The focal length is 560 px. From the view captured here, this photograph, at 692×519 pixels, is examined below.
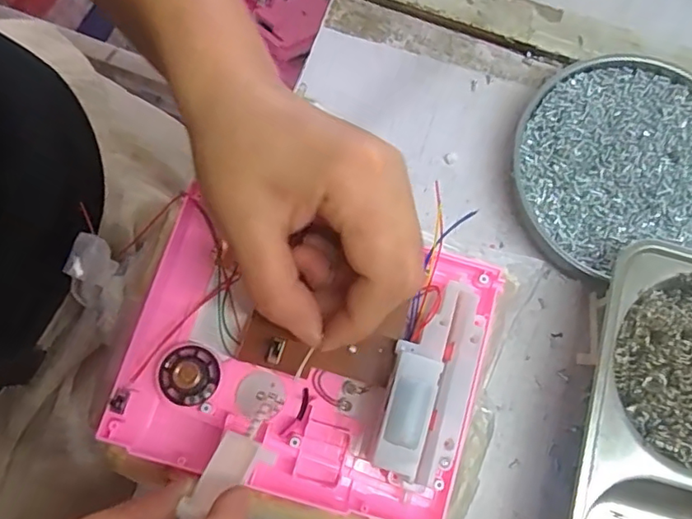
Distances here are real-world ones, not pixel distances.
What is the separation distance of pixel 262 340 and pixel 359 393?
2.13 inches

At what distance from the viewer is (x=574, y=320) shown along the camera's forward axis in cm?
31.2

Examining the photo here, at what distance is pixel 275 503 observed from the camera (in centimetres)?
25.0

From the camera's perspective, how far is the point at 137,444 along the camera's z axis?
254 mm

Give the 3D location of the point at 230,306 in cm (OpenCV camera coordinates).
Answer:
(-5.7, 2.4, 27.8)

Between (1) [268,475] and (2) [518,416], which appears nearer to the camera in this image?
(1) [268,475]

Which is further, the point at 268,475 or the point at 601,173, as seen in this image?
the point at 601,173

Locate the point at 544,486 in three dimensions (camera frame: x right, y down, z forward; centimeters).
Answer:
(10.6, 12.2, 28.8)

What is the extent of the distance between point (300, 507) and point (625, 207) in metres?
0.241

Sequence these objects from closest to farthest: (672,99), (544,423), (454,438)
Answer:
(454,438) → (544,423) → (672,99)

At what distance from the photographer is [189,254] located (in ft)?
0.935

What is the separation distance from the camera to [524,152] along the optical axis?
325 mm

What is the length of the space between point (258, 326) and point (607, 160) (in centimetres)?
22.2

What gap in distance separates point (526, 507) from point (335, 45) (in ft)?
0.965

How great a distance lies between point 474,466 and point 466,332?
69 millimetres

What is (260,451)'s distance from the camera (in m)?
0.237

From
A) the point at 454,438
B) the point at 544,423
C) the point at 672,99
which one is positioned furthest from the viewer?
the point at 672,99

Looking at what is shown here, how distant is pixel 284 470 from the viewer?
0.859 feet

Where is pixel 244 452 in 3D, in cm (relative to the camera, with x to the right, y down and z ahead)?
(-4.4, 8.3, 23.7)

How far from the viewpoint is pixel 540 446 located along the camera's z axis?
0.968 feet

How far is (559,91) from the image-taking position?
0.327 m

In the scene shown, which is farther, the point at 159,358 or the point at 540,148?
the point at 540,148

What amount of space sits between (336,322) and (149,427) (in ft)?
0.359
